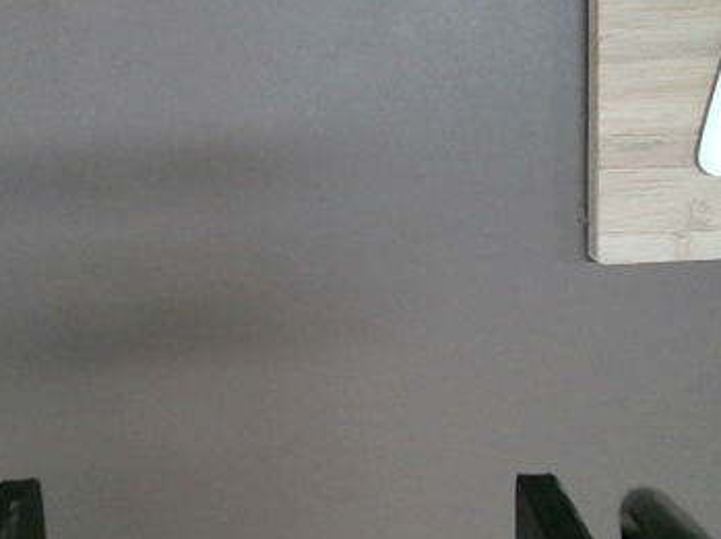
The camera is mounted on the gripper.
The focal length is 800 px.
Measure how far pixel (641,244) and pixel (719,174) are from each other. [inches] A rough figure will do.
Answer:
Close to 2 inches.
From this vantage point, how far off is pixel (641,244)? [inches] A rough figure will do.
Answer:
Estimated at 18 inches.
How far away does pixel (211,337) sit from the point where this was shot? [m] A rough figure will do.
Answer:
About 0.47 meters from the camera.
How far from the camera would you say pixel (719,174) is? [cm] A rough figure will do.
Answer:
Maybe 44 centimeters.
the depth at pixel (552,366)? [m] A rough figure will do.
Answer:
0.48 meters or so.
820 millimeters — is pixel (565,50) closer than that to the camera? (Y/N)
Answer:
Y
